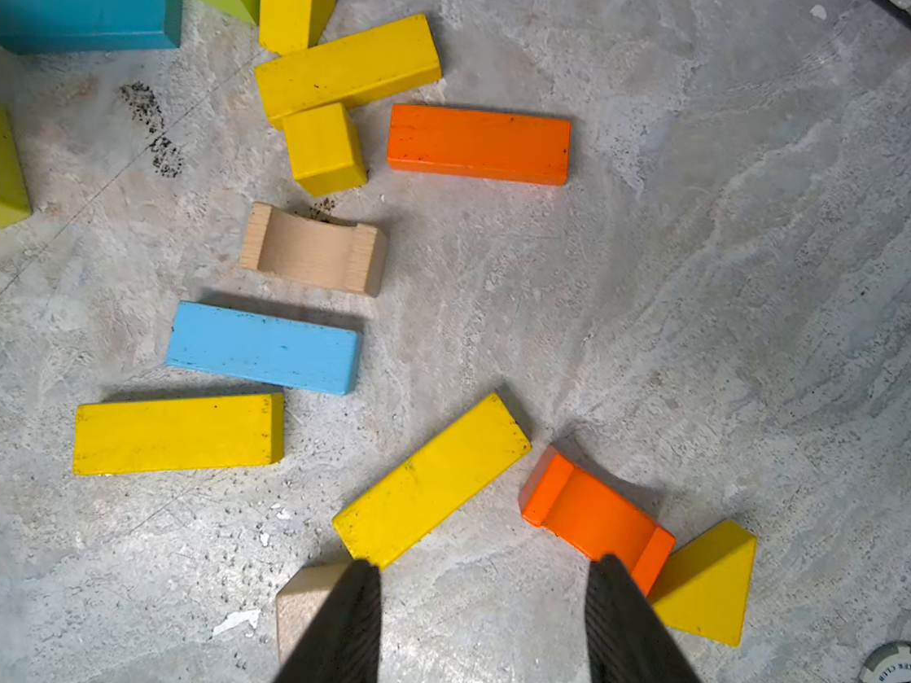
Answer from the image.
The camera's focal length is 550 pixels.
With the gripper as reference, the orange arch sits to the right.
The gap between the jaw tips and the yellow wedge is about 18cm.
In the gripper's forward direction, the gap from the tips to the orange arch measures 11cm.
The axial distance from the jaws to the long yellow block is 12cm.
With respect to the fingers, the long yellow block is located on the left.
